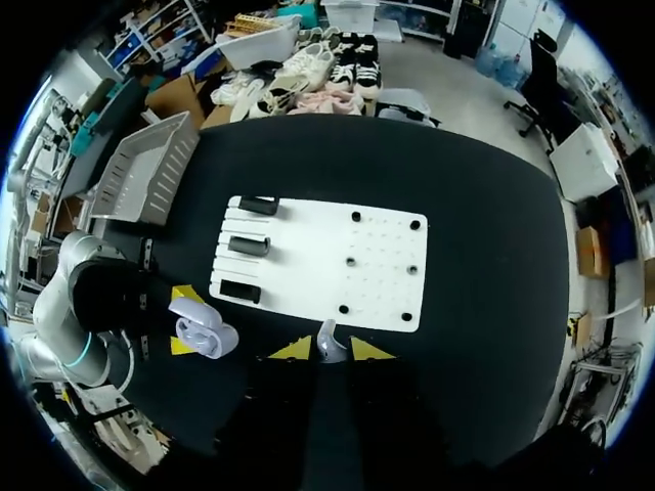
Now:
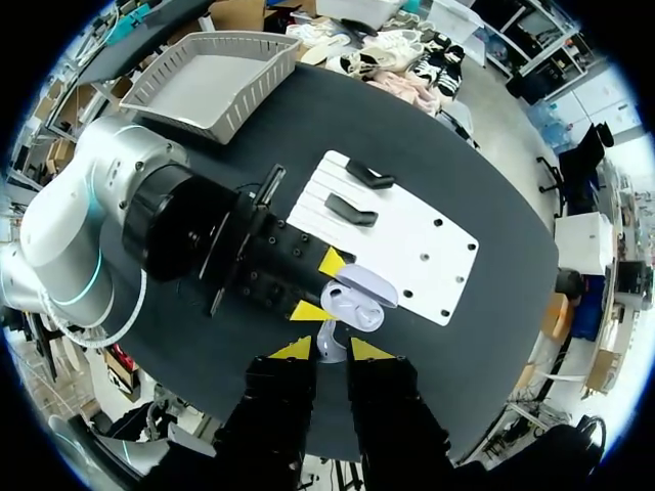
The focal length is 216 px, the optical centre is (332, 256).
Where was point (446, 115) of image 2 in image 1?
[393, 106]
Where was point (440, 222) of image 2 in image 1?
[358, 215]
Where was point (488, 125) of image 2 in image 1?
[447, 98]
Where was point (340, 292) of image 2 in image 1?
[184, 324]
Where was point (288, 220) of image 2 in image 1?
[212, 273]
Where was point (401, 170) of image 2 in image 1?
[303, 182]
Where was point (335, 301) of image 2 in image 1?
[185, 333]
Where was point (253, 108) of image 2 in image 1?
[175, 187]
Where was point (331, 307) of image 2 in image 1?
[184, 339]
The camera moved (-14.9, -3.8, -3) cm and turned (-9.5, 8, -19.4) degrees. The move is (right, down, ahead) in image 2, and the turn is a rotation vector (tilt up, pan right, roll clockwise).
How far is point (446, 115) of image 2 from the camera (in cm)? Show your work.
In image 1: (393, 106)
Lens distortion: too large to triangulate
Depth ≈ 95.7 cm
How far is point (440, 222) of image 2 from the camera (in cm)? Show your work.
In image 1: (358, 215)
Lens distortion: too large to triangulate
Depth ≈ 30.3 cm
